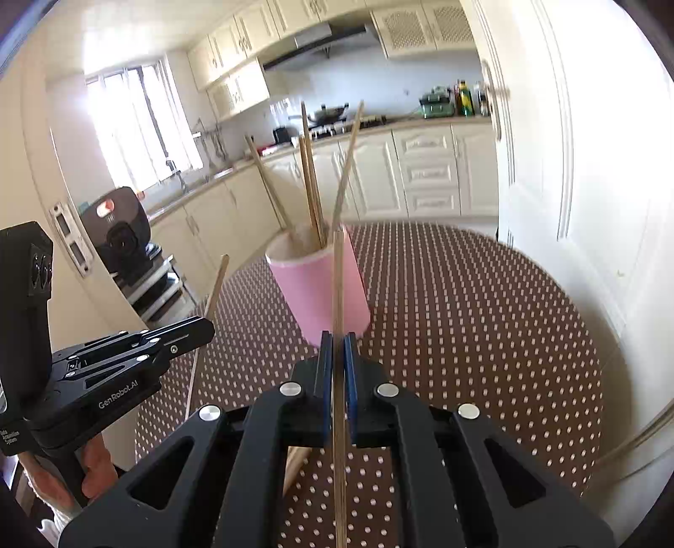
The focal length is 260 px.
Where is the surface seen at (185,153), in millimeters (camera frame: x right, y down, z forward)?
(-1260, -1012, 1737)

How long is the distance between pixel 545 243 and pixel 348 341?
48.2cm

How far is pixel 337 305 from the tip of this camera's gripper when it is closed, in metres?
0.021

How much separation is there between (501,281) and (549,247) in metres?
0.249

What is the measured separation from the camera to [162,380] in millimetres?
254

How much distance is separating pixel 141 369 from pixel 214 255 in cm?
160.4

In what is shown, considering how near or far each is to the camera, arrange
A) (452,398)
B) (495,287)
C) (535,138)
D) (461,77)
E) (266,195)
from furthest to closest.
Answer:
1. (266,195)
2. (461,77)
3. (535,138)
4. (495,287)
5. (452,398)

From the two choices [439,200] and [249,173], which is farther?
[249,173]

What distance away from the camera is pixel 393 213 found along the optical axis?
1.698m

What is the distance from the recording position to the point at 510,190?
54.6cm

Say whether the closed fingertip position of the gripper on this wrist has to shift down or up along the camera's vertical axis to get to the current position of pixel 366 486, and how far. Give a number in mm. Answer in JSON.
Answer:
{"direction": "down", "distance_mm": 103}

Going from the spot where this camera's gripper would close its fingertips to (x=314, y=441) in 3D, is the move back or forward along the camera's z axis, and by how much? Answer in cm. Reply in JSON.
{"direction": "back", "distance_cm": 6.6}

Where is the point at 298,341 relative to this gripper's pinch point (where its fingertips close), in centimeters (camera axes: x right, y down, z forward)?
(-4.0, 3.2, 13.3)

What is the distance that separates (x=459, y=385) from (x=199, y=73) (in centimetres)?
262.2

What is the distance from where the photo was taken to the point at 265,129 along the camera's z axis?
204.1 cm

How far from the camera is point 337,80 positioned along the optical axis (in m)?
1.585

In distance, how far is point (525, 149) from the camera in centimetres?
39.3

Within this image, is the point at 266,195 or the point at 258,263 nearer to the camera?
the point at 258,263

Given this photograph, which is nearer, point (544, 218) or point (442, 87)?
point (544, 218)

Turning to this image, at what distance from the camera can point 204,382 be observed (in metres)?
0.241

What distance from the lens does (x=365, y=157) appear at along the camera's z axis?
1.515m

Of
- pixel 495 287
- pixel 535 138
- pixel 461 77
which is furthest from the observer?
pixel 461 77

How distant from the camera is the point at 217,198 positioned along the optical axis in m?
1.516

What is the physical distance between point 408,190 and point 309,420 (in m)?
1.663

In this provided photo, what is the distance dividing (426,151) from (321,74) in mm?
1073

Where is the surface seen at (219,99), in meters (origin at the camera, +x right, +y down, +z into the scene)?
(-1.029, -1.536, 1.741)

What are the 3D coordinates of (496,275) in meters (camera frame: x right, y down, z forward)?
(0.179, 0.001, 0.256)
